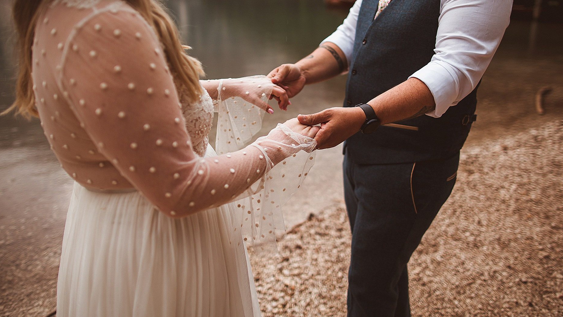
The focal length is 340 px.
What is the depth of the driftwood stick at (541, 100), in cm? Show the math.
Edges: (548, 86), (539, 114)
True size ~ 41.2 cm
Apparent size = sqrt((548 - 539)**2 + (114 - 86)**2) = 29 px
Depth = focal length * true size / apparent size = 340 * 41.2 / 29 = 483.0 cm
